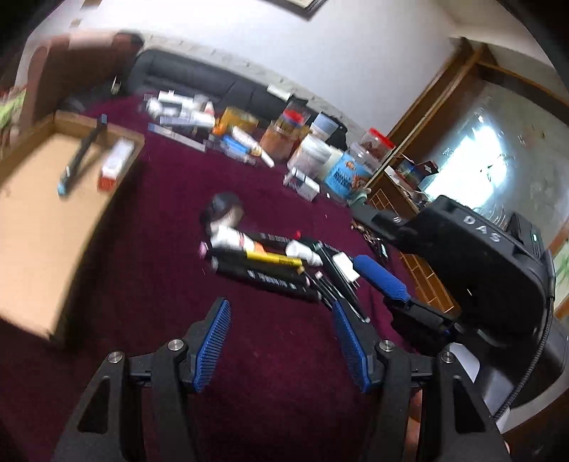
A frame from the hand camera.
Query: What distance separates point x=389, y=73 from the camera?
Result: 125.6 centimeters
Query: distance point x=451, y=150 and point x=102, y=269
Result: 206.1 centimeters
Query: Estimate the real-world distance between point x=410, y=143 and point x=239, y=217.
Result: 155.5 centimeters
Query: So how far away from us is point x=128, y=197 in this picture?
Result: 22.7 centimeters
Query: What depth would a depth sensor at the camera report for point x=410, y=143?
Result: 125.2 centimeters
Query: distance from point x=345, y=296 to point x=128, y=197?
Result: 33.9 centimeters
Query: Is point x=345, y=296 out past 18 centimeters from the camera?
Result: Yes
